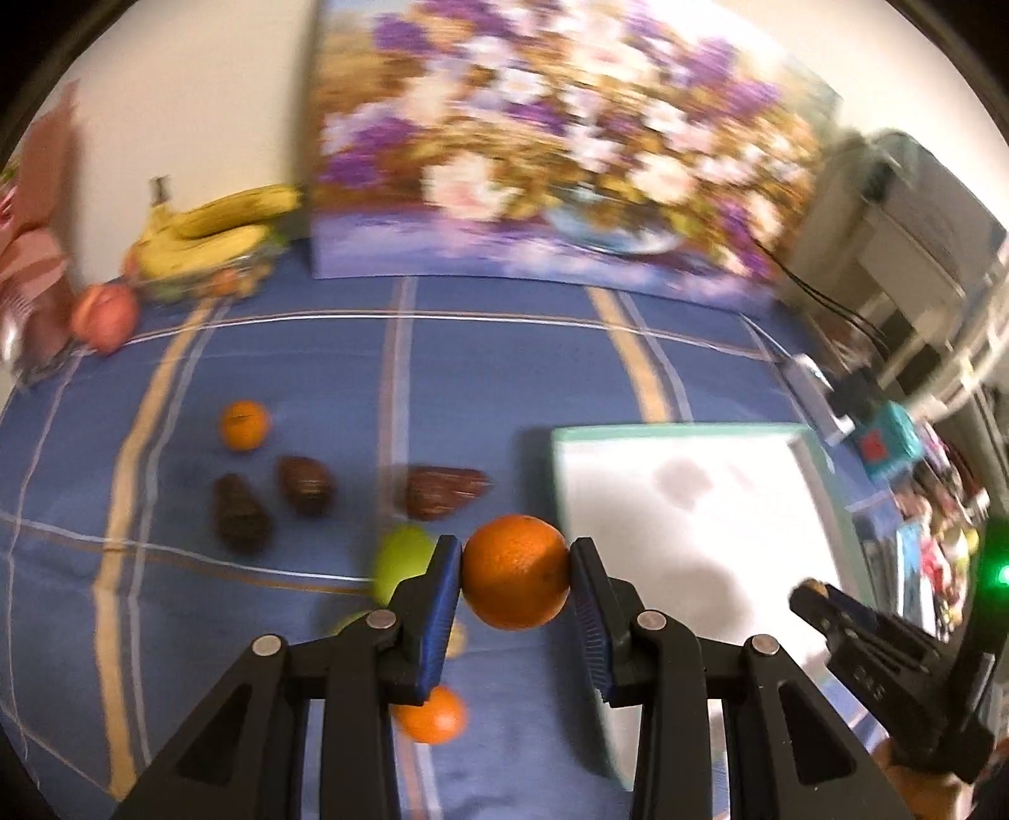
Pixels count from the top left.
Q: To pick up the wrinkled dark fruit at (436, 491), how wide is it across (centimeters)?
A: Looks like 2.8 centimeters.
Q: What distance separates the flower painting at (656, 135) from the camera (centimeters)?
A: Looks like 27.1 centimeters.
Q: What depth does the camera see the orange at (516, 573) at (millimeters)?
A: It's 106 millimeters away.
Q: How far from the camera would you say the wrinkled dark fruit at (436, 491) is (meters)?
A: Looks like 0.219 meters.
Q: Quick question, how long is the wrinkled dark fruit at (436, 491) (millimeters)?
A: Estimated 48 millimeters.
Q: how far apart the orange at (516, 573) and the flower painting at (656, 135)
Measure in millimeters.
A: That's roughly 405 millimeters.
